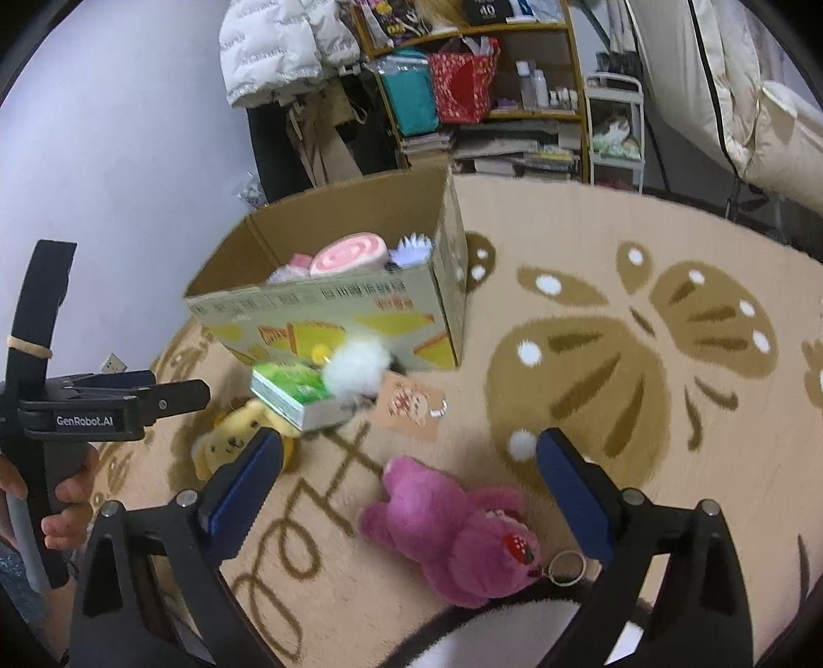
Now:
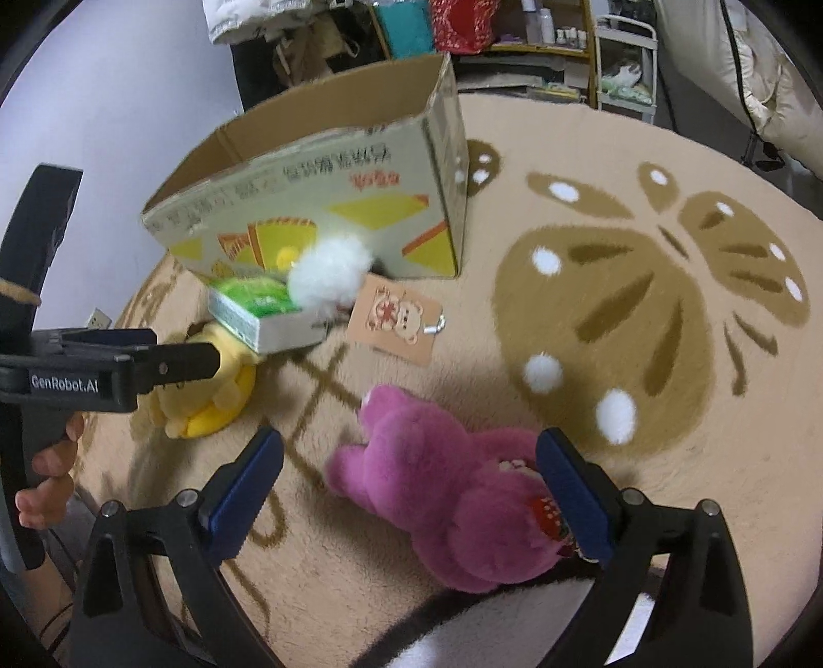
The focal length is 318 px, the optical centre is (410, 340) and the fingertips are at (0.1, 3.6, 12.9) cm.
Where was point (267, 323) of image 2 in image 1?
[308, 408]
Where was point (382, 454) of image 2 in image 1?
[400, 507]
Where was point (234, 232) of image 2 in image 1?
[274, 326]
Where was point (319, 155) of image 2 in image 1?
[350, 284]
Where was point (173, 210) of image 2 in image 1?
[219, 302]
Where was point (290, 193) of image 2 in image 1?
[325, 306]
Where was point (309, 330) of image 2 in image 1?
[338, 411]
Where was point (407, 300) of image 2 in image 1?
[417, 391]
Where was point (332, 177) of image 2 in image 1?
[360, 299]
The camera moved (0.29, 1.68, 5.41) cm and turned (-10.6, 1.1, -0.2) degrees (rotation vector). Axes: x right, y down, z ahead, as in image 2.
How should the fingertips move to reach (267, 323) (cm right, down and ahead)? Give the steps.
In image 1: (308, 408)
Lens distortion: too large to triangulate
Depth by eye: about 16.0 cm
Right of the camera: about -7.8 cm
Down from the camera: about -0.9 cm
Offset = (right, down, depth) - fingertips = (-7.8, -0.9, 16.0) - (0.1, 3.6, 12.9) = (-7.9, -4.5, 3.1) cm
Would the fingertips close on that exact spot? no
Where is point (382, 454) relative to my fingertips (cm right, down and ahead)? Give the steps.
In image 1: (400, 507)
Lens distortion: too large to triangulate
Depth by eye: about 12.3 cm
Right of the camera: about -1.1 cm
Down from the camera: about 4.6 cm
Offset = (right, down, depth) - fingertips = (-1.1, 4.6, 12.3) - (0.1, 3.6, 12.9) = (-1.2, 1.0, -0.6) cm
Would the fingertips close on that exact spot? yes
